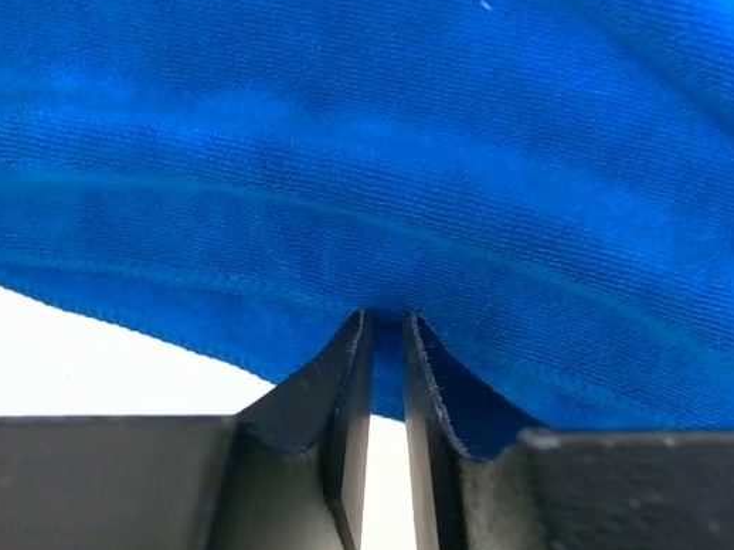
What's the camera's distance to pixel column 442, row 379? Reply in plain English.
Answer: Pixel column 442, row 379 is at a depth of 9.9cm.
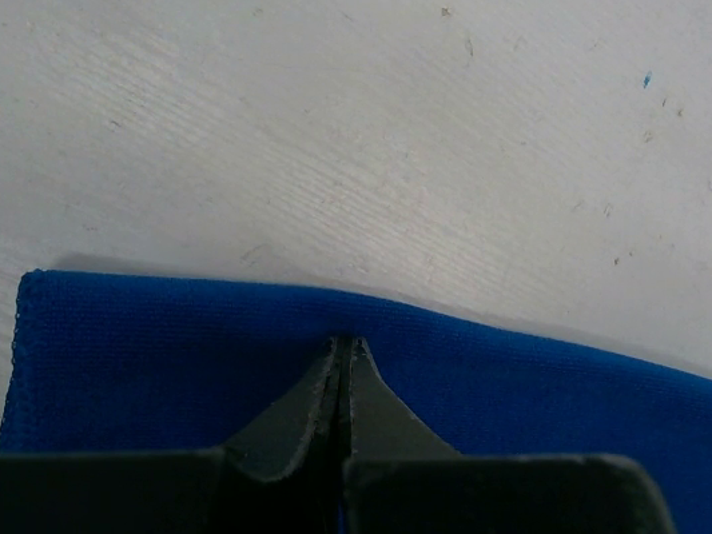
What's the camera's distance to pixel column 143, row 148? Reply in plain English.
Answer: Pixel column 143, row 148 is at a depth of 13.6cm.
